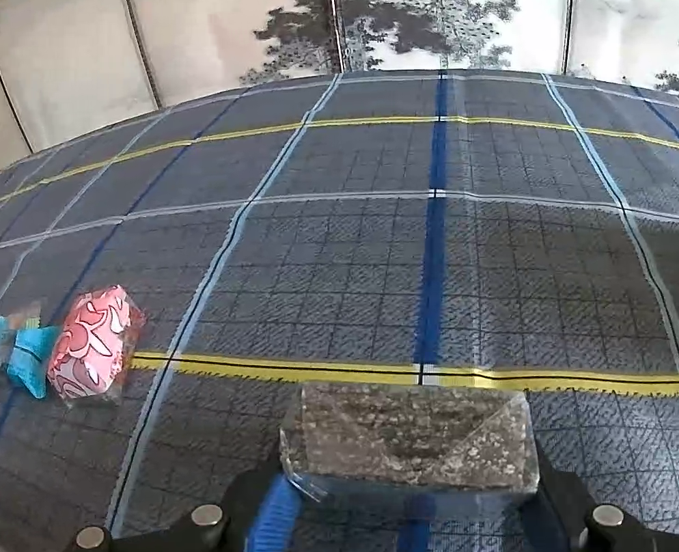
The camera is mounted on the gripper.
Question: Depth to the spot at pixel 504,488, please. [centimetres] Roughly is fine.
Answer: roughly 8cm

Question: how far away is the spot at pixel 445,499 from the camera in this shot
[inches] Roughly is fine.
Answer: roughly 3in

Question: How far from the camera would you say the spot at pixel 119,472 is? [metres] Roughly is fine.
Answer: roughly 0.13m

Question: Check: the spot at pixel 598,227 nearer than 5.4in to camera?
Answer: no

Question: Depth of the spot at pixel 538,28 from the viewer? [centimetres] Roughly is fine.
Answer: roughly 71cm

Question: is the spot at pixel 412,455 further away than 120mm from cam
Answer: no

